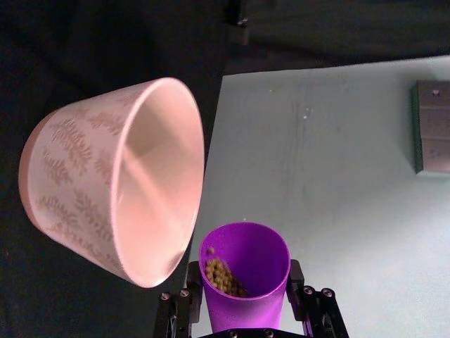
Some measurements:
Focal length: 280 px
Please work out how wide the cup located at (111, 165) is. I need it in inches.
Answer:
about 5.2 inches
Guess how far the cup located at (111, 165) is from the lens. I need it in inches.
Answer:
about 4.9 inches
